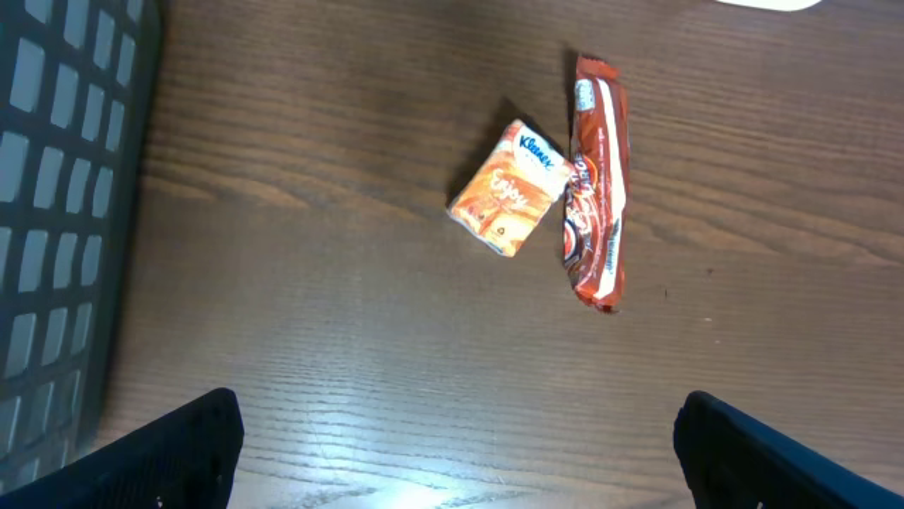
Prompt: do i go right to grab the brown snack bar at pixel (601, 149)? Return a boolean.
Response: true

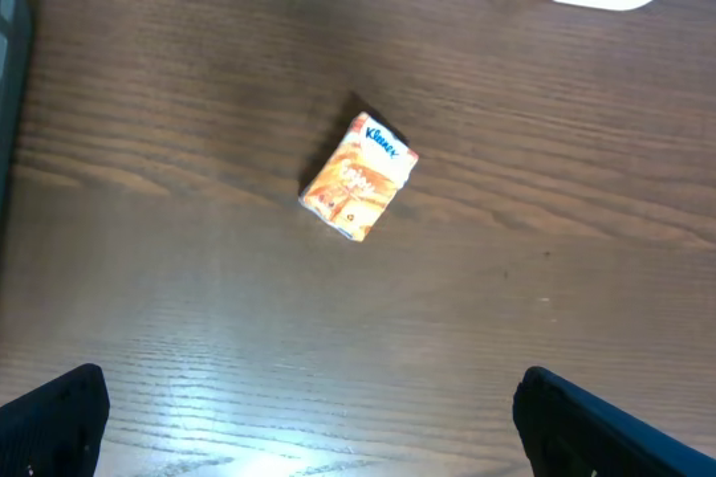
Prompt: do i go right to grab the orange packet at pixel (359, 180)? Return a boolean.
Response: true

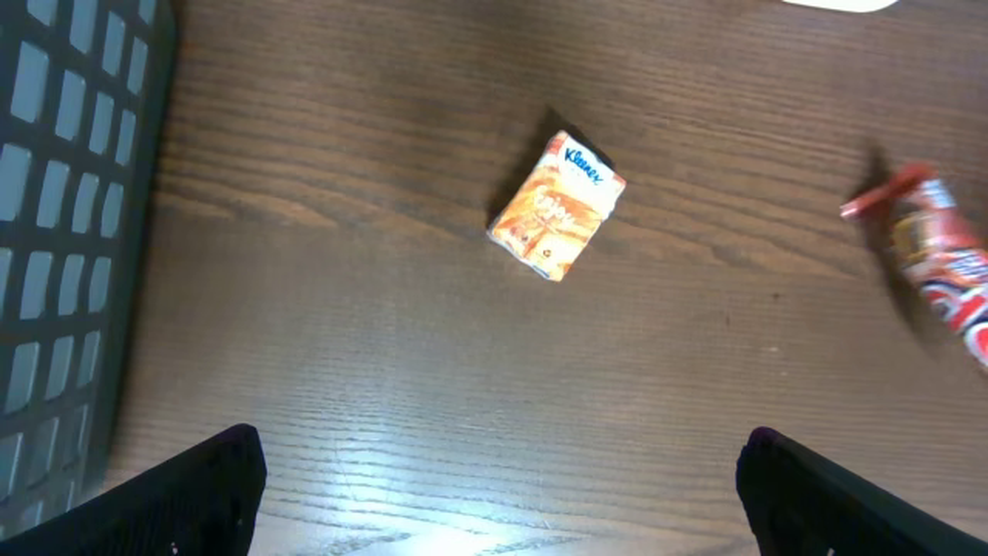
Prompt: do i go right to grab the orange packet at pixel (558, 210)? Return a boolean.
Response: true

